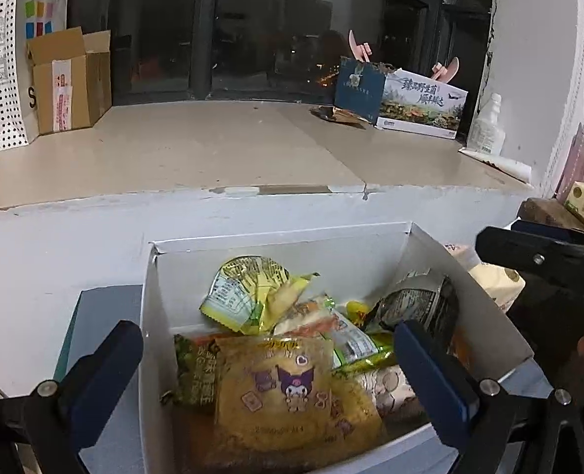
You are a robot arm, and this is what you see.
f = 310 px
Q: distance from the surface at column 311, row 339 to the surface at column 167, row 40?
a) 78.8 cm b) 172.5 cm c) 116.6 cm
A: a) 78.8 cm
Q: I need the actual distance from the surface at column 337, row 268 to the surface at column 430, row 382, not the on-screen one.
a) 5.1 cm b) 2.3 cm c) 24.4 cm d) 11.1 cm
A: c) 24.4 cm
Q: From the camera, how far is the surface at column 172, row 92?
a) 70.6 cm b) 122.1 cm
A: a) 70.6 cm
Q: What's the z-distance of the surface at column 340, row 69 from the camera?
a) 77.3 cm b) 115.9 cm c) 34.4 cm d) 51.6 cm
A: a) 77.3 cm
